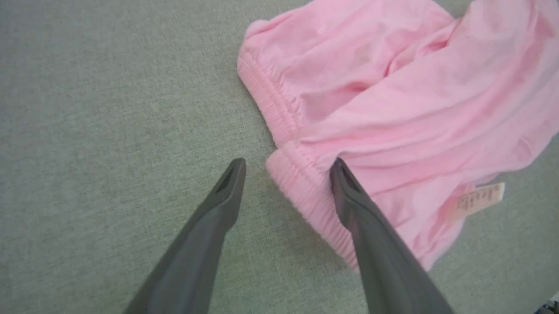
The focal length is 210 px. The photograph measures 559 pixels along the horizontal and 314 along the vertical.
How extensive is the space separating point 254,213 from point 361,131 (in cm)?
7.7

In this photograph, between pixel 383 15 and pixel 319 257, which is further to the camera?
pixel 383 15

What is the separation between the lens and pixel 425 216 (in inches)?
4.63

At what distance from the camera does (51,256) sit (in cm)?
11.0

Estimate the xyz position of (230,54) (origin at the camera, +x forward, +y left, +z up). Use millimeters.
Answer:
(156, 36, 70)

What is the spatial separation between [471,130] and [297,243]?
0.431ft

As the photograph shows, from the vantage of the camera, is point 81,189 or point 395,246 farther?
point 81,189

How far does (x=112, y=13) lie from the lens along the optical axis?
16.0cm

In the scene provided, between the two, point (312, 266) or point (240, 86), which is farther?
point (240, 86)

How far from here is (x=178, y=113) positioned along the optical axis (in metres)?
0.139

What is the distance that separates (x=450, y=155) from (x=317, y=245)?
0.100 m

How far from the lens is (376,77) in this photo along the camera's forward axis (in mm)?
132

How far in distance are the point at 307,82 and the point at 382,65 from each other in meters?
0.048

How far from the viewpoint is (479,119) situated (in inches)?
5.36

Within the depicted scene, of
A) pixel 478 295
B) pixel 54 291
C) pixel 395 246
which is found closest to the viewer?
pixel 395 246

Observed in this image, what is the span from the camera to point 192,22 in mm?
163

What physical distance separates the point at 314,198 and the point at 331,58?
0.296 ft

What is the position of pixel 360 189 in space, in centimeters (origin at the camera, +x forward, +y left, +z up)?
(8.3, -3.2, -1.6)

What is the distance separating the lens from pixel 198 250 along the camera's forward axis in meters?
0.063

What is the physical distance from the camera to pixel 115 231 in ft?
0.383

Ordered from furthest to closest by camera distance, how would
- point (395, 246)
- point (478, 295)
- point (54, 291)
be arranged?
1. point (478, 295)
2. point (54, 291)
3. point (395, 246)

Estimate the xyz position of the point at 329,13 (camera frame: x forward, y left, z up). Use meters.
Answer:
(0.145, -0.035, 0.093)

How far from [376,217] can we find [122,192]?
0.134m
